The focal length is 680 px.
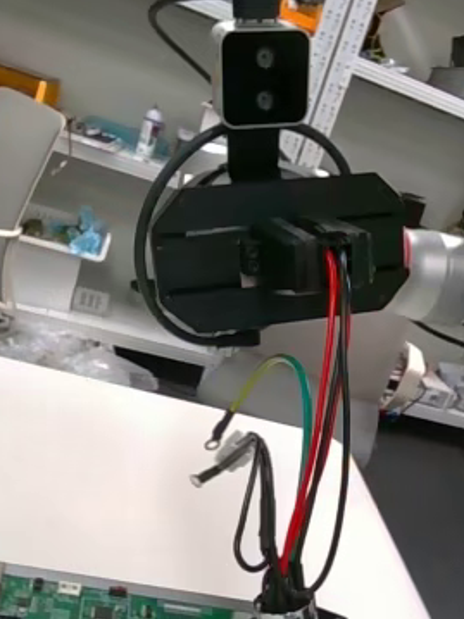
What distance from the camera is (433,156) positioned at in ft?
9.849

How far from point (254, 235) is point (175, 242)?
0.035 m

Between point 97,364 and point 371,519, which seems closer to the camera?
point 371,519

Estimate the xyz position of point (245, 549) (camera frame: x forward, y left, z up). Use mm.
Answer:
(706, -14, -259)

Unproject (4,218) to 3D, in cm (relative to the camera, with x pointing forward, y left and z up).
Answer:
(170.9, 54.2, 21.2)

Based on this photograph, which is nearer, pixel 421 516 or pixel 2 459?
pixel 2 459

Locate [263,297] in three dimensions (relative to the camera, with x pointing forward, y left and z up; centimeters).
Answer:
(31.2, -1.4, 0.5)

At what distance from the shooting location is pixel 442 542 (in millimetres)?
2293

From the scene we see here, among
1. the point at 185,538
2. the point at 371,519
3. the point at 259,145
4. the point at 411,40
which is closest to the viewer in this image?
the point at 259,145

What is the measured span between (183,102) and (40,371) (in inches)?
79.14

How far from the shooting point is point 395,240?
0.320m

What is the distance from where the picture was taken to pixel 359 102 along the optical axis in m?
2.906

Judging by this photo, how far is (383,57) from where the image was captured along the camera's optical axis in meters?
2.654

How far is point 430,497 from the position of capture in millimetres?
2604

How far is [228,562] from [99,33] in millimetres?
2412

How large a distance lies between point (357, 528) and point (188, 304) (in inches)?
24.24

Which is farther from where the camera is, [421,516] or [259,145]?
[421,516]

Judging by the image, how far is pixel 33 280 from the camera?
2635 millimetres

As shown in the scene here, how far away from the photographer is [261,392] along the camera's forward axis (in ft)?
6.552

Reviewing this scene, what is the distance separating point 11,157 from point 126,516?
1328mm

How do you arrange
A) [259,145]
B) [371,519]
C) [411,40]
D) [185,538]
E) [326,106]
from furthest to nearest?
1. [411,40]
2. [326,106]
3. [371,519]
4. [185,538]
5. [259,145]

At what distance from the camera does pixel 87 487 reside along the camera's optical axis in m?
0.731

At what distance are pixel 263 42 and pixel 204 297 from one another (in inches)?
4.51
